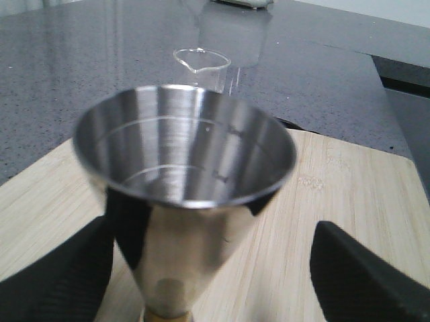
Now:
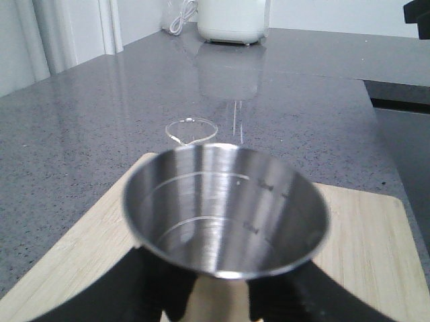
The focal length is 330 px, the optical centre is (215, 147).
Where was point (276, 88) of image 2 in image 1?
[283, 50]
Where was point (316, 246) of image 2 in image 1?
on the gripper
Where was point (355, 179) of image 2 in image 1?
[362, 140]
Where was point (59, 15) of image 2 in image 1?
out of view
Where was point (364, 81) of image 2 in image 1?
[372, 56]
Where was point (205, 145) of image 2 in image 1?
moved
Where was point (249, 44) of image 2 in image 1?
[256, 8]
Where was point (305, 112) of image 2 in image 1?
[312, 75]
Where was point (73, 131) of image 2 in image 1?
[65, 61]
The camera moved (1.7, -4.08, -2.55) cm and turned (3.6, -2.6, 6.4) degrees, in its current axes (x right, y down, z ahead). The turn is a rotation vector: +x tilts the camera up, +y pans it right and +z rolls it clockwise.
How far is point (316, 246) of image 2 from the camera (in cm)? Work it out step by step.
Same point in image 1: it moves with the camera, so can't triangulate
Depth ≈ 7.8 cm
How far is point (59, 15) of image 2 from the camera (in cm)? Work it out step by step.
Same point in image 1: out of view, so can't triangulate
Depth ≈ 69.6 cm
